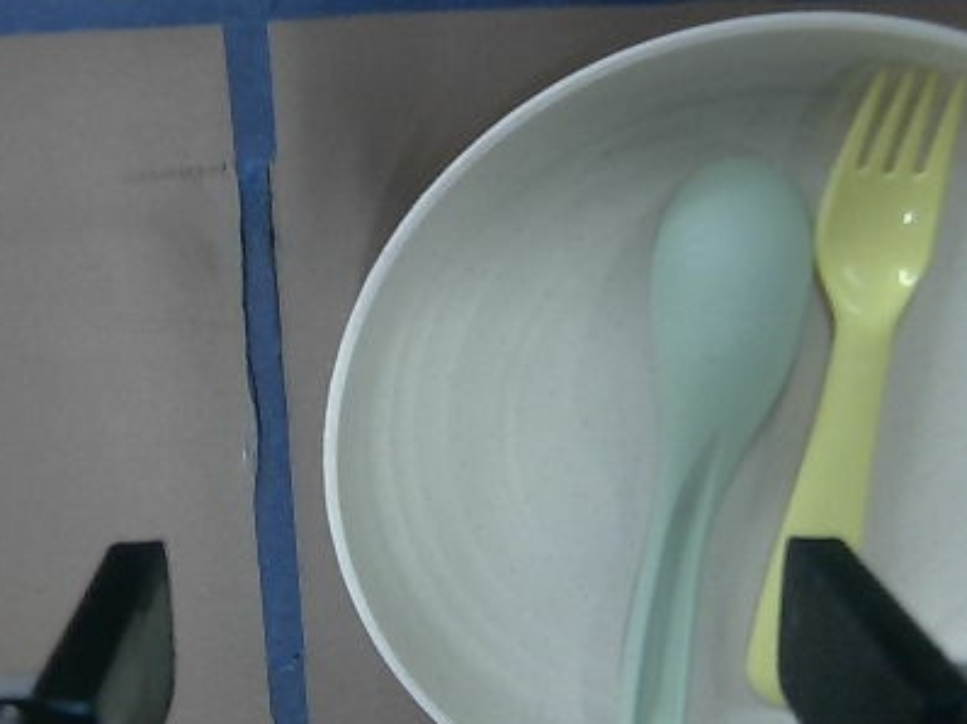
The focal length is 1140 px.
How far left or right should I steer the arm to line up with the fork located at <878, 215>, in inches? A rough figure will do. Right: 4 inches.
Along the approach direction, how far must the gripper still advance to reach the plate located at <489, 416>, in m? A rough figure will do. 0.12 metres.
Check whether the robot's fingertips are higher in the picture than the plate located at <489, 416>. No.
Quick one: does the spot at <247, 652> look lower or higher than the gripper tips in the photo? Lower.
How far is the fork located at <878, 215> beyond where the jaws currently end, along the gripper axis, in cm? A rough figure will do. 10 centimetres.
